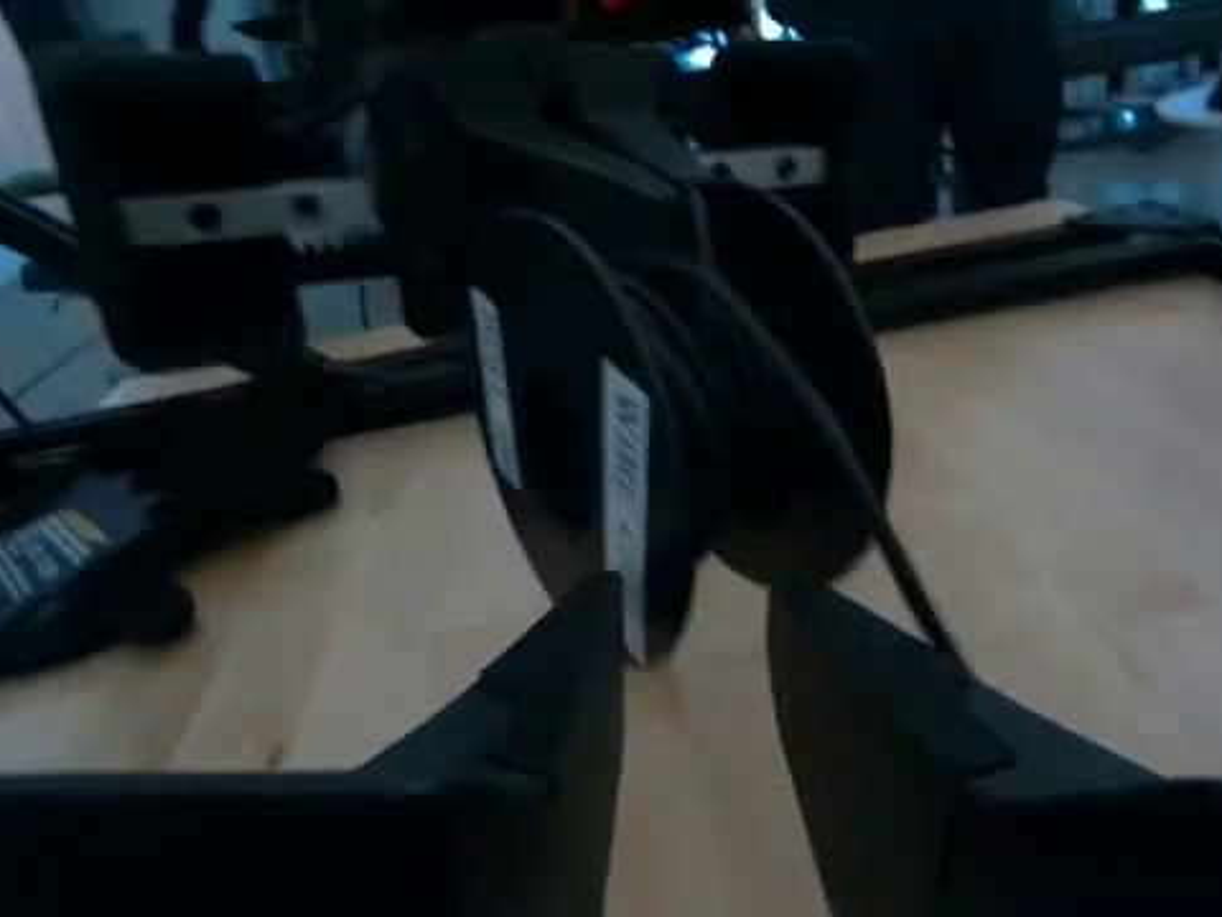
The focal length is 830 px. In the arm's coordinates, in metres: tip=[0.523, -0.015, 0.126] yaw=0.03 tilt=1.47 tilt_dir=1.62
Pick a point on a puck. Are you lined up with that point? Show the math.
Puck: at (670, 436)
Where the gripper would land if lowered vertically: below the picture
Offset right in the picture ≈ 0.000 m
Offset up in the picture ≈ 0.008 m
Picture right, in the arm's axes = (cos(yaw), sin(yaw)) = (cos(0.03), sin(0.03)) = (1.000, 0.030)
Picture up, in the arm's axes = (-sin(yaw), cos(yaw)) = (-0.030, 1.000)
Move = offset right × picture right + offset up × picture up = 0.000 × (1.000, 0.030) + 0.008 × (-0.030, 1.000) = (0.000, 0.008) m
Goal = tip + move = (0.523, -0.015) + (0.000, 0.008) = (0.523, -0.007) m
Distance to move = √(0.000² + 0.008²) = 0.008 m
Lined up (within 0.02 m)? 0.008 < 0.02, so yes
